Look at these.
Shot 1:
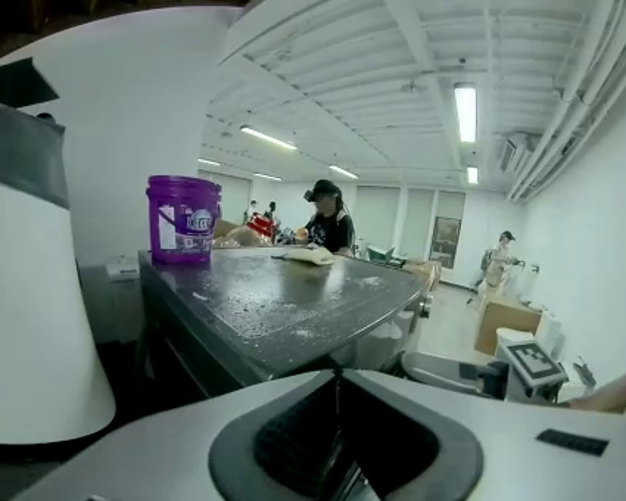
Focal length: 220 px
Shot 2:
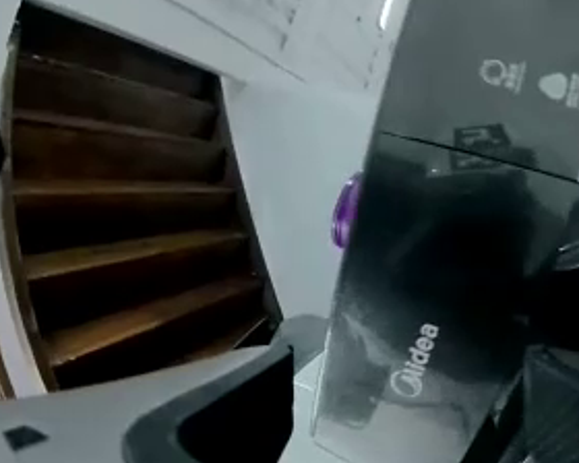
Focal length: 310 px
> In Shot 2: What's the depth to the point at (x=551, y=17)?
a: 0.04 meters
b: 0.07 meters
b
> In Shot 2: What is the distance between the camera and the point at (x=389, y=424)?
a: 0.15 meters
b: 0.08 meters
a
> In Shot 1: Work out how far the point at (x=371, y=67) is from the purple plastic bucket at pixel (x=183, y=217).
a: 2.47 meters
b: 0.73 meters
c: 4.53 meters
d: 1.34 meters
a
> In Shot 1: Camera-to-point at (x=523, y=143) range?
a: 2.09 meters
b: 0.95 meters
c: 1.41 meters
a
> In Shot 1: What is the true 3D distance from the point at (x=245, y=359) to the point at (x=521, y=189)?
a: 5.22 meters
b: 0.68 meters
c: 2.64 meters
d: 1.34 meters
a
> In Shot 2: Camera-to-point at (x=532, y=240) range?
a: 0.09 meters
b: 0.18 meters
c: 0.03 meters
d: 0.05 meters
a
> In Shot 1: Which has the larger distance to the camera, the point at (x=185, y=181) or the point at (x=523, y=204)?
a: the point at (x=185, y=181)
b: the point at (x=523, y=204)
b
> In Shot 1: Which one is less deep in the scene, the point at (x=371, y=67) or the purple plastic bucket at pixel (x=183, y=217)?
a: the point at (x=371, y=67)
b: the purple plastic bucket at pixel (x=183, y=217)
b
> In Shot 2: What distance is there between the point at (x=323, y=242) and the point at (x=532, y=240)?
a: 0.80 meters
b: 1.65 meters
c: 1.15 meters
b
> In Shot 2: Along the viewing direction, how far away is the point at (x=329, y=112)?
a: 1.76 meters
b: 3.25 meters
a
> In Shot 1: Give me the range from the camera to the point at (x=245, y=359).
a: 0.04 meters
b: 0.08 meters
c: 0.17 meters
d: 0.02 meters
c
